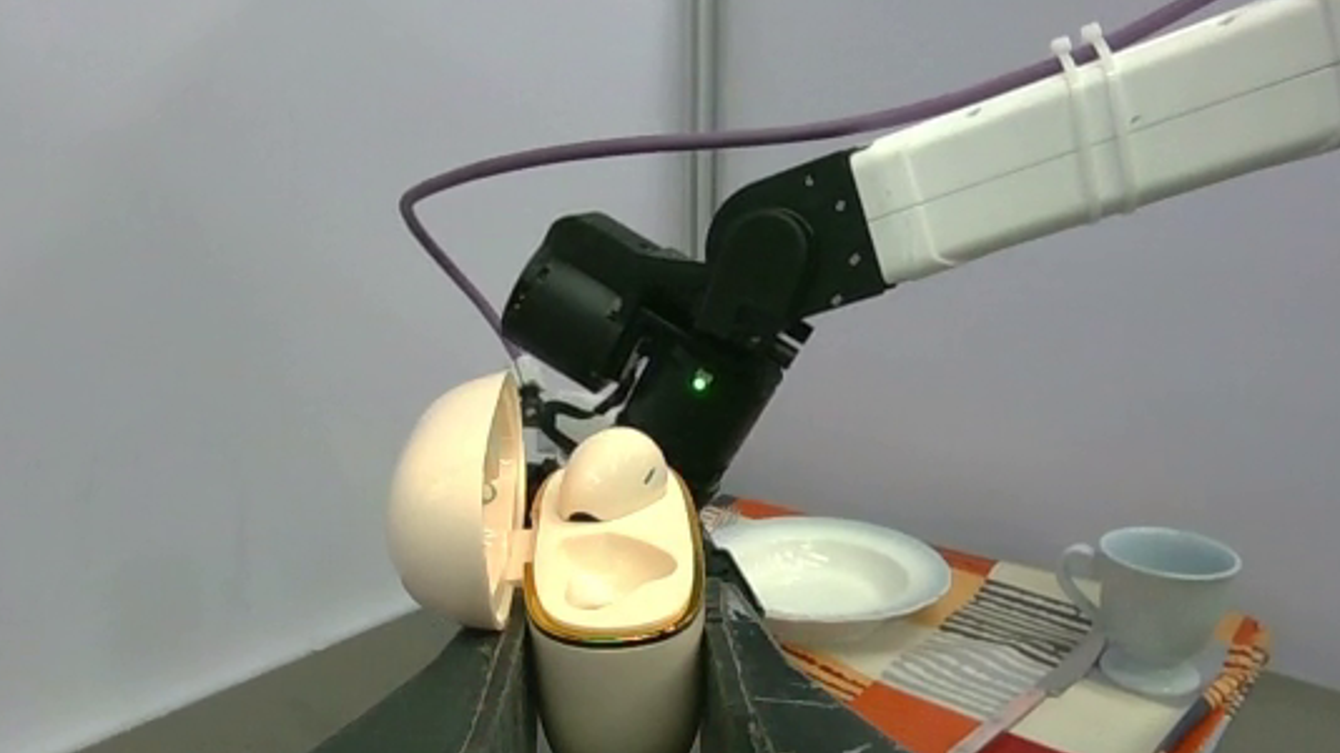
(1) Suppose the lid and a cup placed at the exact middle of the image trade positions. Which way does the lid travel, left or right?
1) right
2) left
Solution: 1) right
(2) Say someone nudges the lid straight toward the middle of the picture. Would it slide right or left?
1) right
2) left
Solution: 1) right
